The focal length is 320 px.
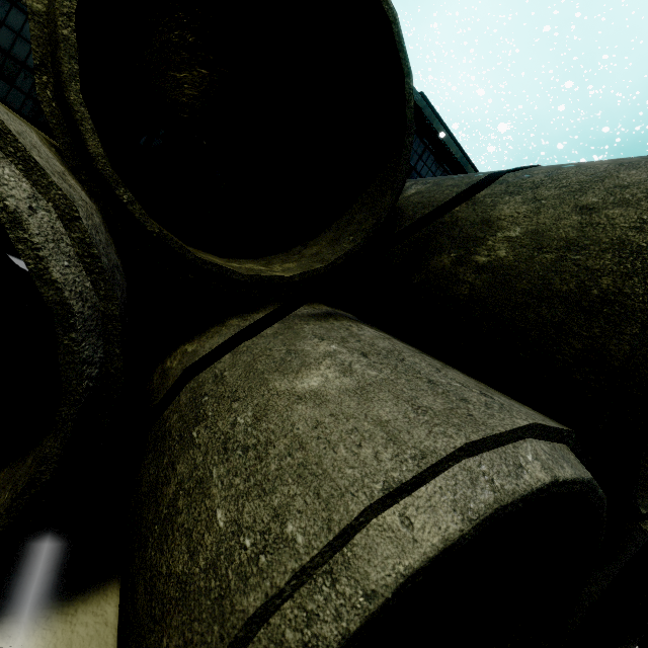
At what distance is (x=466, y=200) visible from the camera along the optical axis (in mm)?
2100

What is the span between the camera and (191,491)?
1.08m

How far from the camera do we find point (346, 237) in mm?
2355

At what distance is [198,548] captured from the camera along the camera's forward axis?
0.91 m

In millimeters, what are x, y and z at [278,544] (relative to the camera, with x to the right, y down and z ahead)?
(-109, 531, 781)

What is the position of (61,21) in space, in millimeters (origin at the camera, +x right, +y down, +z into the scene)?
(-1033, -1188, 1273)

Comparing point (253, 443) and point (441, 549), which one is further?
point (253, 443)

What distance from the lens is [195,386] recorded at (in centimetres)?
155

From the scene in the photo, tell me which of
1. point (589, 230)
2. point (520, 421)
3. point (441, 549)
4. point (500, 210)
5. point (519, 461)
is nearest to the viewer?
point (441, 549)

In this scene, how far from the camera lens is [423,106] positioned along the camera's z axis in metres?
8.30

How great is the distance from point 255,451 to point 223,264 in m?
1.22

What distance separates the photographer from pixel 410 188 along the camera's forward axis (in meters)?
2.83

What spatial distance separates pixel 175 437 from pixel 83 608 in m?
1.09

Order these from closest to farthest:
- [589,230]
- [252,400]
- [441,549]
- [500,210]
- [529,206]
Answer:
[441,549] < [252,400] < [589,230] < [529,206] < [500,210]

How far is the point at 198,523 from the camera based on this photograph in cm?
96

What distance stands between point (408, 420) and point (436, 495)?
216mm

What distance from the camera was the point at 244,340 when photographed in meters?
1.68

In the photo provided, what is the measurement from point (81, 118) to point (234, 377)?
128cm

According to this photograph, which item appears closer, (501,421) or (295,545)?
(295,545)

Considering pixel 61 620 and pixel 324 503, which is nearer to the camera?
pixel 324 503

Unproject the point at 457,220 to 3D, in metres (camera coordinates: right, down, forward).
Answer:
(0.86, -0.67, 2.10)

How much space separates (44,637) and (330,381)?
1.72 m

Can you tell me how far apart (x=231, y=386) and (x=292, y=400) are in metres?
0.37
